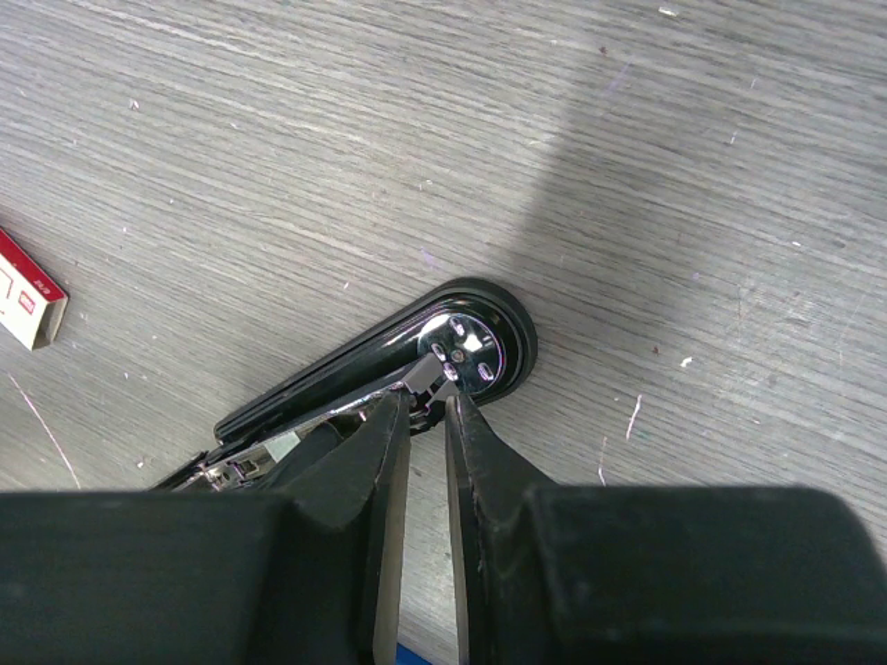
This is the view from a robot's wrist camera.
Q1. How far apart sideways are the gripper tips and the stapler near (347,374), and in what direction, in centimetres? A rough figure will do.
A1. left by 3

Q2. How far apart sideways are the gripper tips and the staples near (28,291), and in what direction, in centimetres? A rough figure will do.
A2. left by 19

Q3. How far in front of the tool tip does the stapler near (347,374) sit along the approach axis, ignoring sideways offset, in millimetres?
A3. 34

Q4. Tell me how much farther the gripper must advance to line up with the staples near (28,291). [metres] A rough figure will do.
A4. 0.09

